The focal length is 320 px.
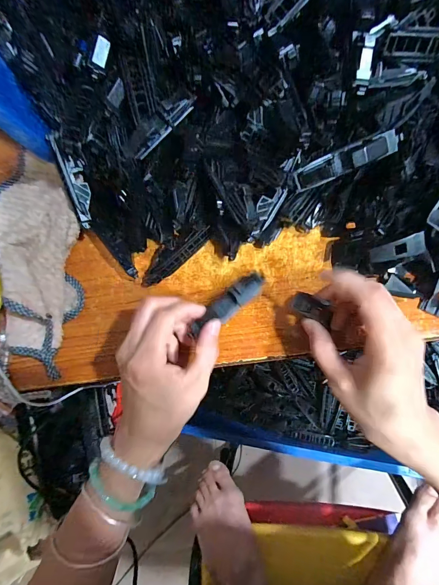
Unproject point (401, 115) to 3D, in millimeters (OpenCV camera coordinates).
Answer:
(130, -126, 229)

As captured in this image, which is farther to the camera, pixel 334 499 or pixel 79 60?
pixel 334 499

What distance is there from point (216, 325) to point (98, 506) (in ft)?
0.561

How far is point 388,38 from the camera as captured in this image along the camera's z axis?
231 millimetres

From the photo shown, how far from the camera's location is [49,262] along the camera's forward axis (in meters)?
0.301

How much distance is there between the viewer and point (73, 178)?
0.986 feet

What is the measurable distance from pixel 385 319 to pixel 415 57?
0.199 m

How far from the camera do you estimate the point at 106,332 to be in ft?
1.028

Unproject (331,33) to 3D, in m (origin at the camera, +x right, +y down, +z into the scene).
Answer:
(0.087, -0.197, 0.253)

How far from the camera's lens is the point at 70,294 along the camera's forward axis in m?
0.316

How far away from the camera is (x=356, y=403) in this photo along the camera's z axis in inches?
8.17

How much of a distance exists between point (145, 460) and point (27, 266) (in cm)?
20.1

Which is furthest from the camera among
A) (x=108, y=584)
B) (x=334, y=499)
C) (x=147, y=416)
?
(x=334, y=499)

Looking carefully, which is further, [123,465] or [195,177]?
[195,177]

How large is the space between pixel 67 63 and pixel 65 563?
414mm

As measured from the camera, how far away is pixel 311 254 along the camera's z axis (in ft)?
0.944

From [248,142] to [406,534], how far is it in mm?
500

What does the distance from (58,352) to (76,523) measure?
5.68 inches

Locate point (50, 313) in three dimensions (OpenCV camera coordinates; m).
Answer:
(-0.156, 0.020, 0.305)

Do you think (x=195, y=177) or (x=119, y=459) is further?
(x=195, y=177)

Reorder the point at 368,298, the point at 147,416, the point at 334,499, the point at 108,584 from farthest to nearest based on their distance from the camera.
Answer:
the point at 334,499
the point at 108,584
the point at 147,416
the point at 368,298

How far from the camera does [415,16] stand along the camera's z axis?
239 mm

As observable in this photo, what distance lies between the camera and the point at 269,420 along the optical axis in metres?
0.593
